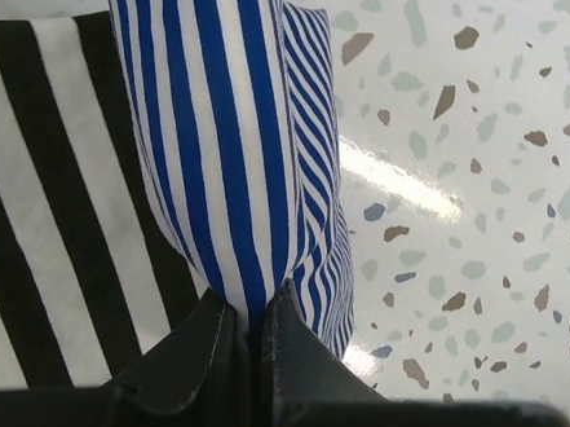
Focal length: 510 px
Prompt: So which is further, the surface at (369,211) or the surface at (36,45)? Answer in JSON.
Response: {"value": "surface at (369,211)"}

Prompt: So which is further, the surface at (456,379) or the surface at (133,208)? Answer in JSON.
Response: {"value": "surface at (456,379)"}

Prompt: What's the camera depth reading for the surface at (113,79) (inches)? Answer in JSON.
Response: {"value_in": 9.6}

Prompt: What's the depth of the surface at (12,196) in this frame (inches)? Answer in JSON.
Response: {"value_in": 9.0}

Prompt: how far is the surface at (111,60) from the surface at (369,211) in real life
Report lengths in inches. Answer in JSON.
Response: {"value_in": 7.6}

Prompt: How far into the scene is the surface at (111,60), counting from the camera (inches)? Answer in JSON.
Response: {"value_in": 9.5}

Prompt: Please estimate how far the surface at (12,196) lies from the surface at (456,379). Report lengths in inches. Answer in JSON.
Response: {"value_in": 13.0}

